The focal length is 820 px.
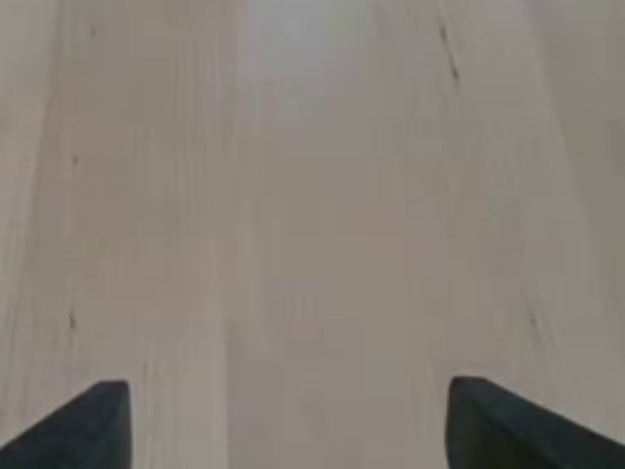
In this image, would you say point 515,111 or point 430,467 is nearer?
point 430,467

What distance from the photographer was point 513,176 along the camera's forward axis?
0.736ft

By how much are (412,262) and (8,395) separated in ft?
0.326

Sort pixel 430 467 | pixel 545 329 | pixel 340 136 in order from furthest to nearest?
pixel 340 136, pixel 545 329, pixel 430 467

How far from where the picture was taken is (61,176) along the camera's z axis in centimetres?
19.9

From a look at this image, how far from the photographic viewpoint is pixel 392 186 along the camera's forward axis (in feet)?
0.705

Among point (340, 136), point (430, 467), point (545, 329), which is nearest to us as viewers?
point (430, 467)

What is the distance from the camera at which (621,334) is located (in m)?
0.201

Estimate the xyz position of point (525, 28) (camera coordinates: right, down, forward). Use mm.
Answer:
(62, -61, 260)

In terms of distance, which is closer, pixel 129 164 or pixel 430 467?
pixel 430 467

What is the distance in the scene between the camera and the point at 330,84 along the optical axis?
0.765 feet

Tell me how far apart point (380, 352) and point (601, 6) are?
14.9 cm

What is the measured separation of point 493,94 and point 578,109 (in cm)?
2.4

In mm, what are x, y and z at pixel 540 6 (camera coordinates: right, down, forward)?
(69, -70, 268)

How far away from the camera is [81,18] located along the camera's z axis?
0.232m

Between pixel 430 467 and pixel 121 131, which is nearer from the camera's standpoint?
pixel 430 467

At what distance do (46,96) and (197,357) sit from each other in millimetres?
87

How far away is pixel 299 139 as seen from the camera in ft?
0.720

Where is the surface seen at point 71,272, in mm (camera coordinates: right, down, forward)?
(-56, 9, 183)

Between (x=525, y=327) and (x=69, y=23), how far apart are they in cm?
14.8

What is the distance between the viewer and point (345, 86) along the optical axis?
23.4 centimetres

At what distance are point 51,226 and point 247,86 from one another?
0.228ft

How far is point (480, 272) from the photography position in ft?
0.670
